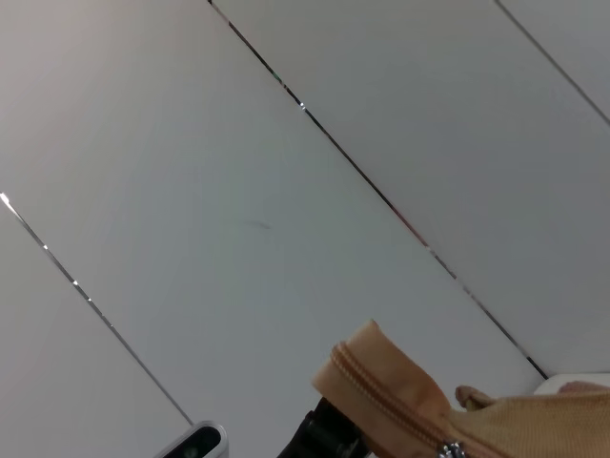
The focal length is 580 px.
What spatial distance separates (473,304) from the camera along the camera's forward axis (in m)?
0.82

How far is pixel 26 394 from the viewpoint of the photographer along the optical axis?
718 mm

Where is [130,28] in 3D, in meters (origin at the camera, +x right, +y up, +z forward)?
(-0.251, 0.280, 0.806)

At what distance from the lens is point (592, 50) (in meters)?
0.62

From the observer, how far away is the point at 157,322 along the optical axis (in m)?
0.76

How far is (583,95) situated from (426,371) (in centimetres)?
40.3

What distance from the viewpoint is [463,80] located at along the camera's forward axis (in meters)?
0.69

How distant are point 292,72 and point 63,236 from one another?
374mm

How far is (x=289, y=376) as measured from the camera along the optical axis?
771 mm

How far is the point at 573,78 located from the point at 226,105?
0.44 meters

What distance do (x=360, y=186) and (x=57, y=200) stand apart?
407mm

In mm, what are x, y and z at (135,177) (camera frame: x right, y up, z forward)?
(-236, 70, 780)

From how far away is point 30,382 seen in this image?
0.72m

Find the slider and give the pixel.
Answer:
(448, 448)

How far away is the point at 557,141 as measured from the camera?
668 mm
